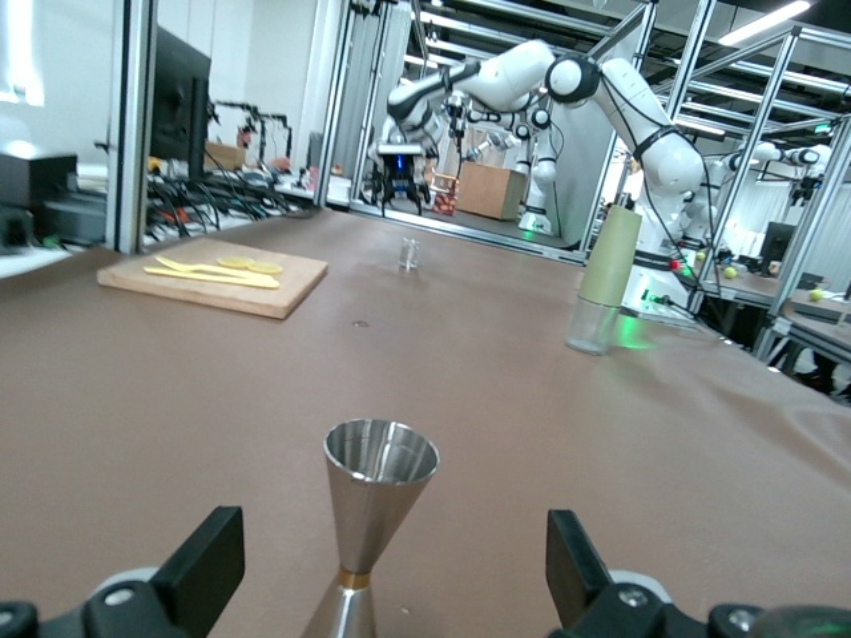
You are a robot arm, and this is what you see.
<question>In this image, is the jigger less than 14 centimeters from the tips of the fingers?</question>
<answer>yes</answer>
